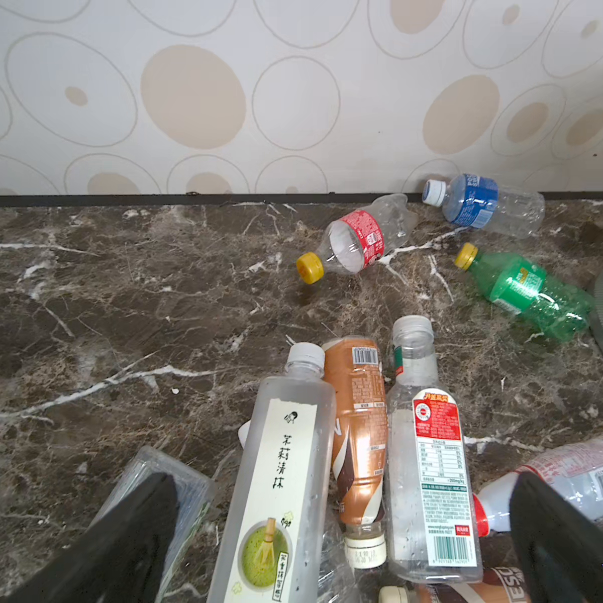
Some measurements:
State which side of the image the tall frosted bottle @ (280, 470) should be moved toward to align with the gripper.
right
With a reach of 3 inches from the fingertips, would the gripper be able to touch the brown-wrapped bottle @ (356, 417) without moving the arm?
no
